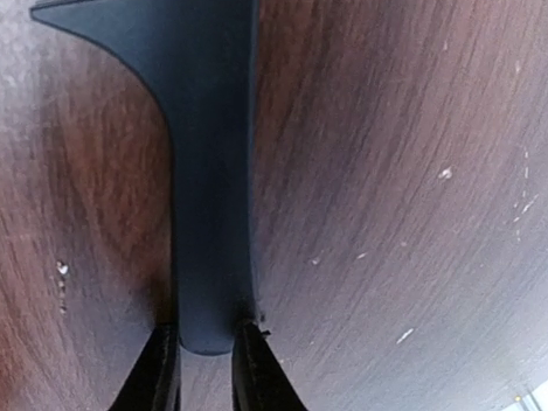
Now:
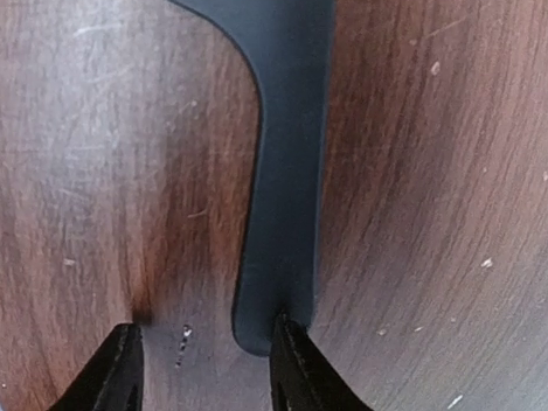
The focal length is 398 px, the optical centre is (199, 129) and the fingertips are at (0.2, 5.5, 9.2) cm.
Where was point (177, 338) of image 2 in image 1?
[52, 277]
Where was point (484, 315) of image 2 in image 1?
[440, 239]
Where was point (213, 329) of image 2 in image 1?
[94, 263]
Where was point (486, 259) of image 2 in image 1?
[445, 169]
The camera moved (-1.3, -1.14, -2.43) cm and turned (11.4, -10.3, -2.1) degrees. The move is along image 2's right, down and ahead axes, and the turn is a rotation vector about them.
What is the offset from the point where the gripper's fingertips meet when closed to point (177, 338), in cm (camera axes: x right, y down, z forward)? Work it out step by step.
In image 1: (52, 277)
Lens distortion: too large to triangulate
Estimated depth ≈ 9.8 cm
Right of the camera ≈ -0.6 cm
Down from the camera ≈ 5.7 cm
From the fingertips = (right, down, depth) − fingertips = (-0.6, 5.7, 9.8) − (0.2, 5.5, 9.2) = (-0.8, 0.2, 0.6) cm
Would closing now pinch that exact spot? yes
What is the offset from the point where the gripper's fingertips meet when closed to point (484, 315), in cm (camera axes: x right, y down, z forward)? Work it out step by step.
In image 1: (440, 239)
Lens distortion: too large to triangulate
Estimated depth ≈ 9.3 cm
Right of the camera ≈ 9.0 cm
Down from the camera ≈ 5.9 cm
From the fingertips = (right, down, depth) − fingertips = (9.0, 5.9, 9.3) − (0.2, 5.5, 9.2) = (8.8, 0.4, 0.1) cm
Would closing now pinch that exact spot? no
